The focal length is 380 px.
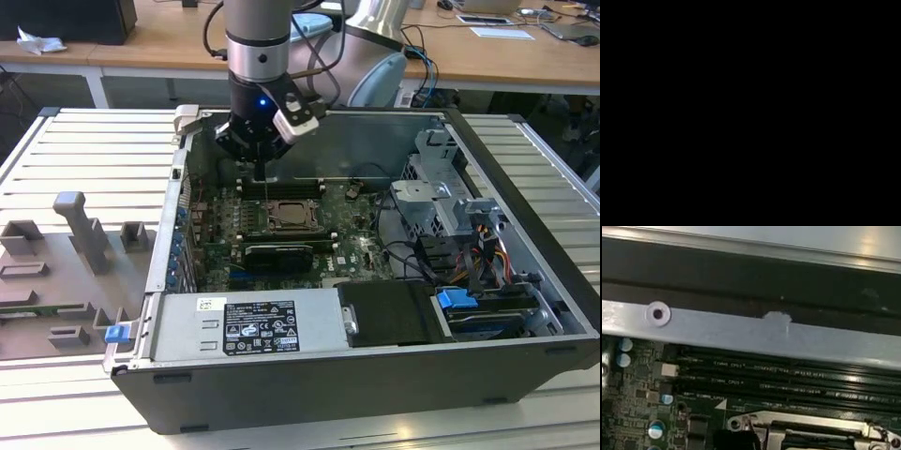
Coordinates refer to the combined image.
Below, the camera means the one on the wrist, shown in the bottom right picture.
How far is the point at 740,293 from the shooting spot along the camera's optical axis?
0.072 metres

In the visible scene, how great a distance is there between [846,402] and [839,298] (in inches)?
6.58

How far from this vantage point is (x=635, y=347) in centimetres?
21.7

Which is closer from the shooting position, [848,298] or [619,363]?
[848,298]

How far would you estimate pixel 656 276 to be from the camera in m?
0.070

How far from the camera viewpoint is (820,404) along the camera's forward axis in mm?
230

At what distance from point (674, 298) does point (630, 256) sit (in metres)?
0.012

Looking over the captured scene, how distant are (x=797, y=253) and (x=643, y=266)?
0.192m

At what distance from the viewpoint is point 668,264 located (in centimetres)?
7.0

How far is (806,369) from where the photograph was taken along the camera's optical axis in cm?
22.7

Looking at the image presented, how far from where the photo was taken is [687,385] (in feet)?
0.722

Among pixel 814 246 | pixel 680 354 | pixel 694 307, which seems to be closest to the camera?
pixel 694 307

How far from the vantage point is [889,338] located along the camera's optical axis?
0.077 m

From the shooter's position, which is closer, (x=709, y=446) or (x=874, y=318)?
(x=874, y=318)

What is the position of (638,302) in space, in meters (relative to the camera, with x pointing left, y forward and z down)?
(0.022, 0.071, -0.007)

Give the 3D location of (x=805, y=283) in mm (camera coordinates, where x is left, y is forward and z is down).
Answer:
(-10, 73, -10)

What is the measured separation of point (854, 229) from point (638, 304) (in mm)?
215
